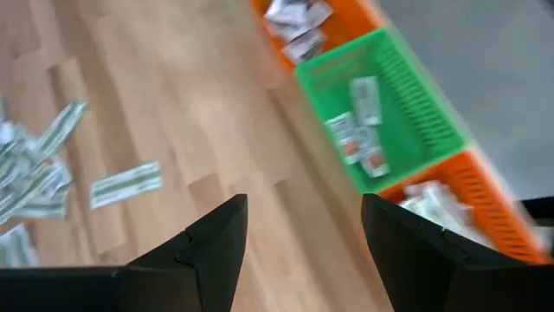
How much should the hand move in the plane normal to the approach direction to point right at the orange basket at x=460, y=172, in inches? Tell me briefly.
The gripper should go 6.4 inches right and 2.1 inches down.
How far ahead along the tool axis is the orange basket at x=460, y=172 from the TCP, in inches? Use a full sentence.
Counting only the direction the gripper points, the orange basket at x=460, y=172 is ahead of the jaw tips by 6.0 inches.
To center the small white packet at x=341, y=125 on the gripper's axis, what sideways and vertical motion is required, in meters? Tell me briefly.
It's 0.057 meters right and 0.025 meters down.
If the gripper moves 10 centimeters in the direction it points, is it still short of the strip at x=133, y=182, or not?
Yes.
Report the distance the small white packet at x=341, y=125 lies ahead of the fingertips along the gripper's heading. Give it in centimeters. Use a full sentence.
In the gripper's forward direction, the gap from the tips to the small white packet at x=341, y=125 measures 22.2 centimeters.
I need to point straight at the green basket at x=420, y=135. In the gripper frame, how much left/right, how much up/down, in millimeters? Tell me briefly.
Move the gripper 142 millimeters right and 32 millimeters down.
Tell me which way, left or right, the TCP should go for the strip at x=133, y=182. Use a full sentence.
With respect to the fingers, the strip at x=133, y=182 is located on the left.
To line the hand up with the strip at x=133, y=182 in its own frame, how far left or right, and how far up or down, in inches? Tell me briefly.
Go 7.5 inches left and 3.6 inches down.
